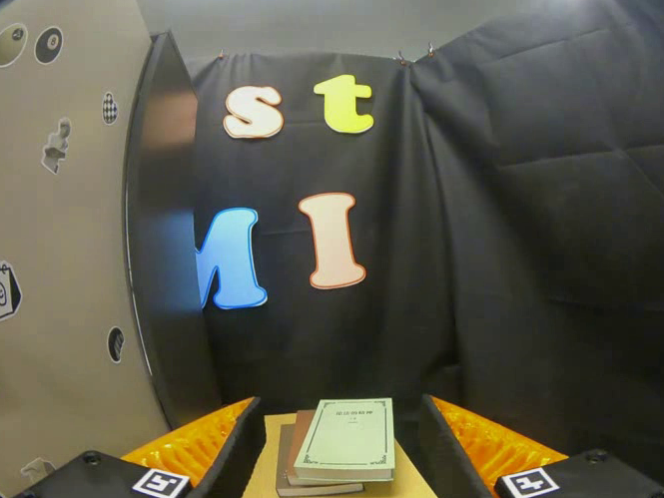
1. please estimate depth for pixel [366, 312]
It's 92.6 centimetres away.
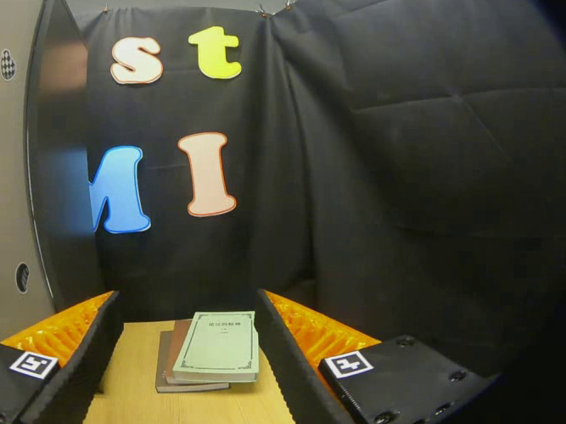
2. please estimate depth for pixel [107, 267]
It's 75.0 centimetres away.
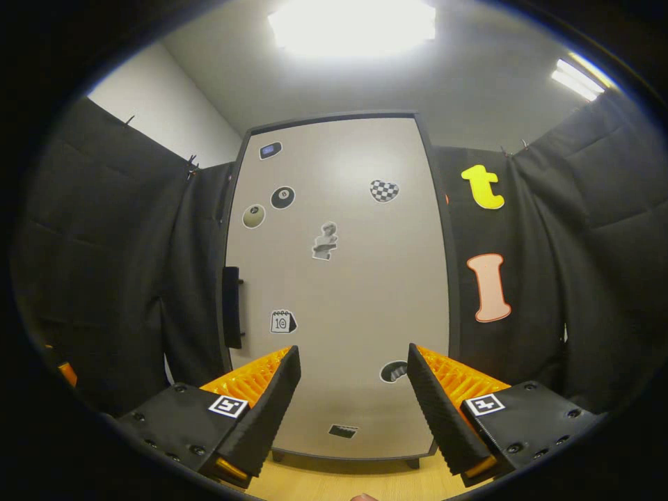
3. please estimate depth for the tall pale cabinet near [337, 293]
It's 31.8 centimetres away.
